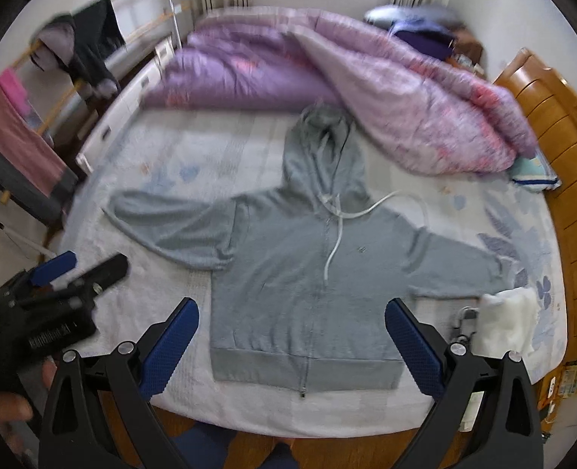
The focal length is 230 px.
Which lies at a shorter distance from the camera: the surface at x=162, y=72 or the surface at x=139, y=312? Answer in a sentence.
The surface at x=139, y=312 is nearer the lens.
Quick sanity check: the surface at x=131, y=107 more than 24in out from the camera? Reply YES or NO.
YES
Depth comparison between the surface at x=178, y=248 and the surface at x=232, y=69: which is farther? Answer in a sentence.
The surface at x=232, y=69 lies farther out.
